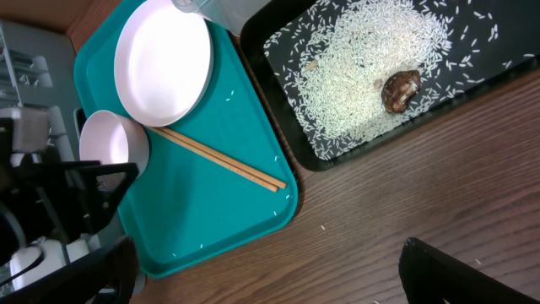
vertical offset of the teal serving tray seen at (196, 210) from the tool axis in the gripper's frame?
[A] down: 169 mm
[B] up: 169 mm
A
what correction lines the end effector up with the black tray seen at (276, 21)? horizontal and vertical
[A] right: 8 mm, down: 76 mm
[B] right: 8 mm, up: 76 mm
B
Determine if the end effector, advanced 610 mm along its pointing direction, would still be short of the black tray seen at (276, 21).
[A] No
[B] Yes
A
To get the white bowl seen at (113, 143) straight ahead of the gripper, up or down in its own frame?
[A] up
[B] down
B
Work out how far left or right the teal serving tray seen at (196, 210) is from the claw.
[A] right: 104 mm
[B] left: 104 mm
B
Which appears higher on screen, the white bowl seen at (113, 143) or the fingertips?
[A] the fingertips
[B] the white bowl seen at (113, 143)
B
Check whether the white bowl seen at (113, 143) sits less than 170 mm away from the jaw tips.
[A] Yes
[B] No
B
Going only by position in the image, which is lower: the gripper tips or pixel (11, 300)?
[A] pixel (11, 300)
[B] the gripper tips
A
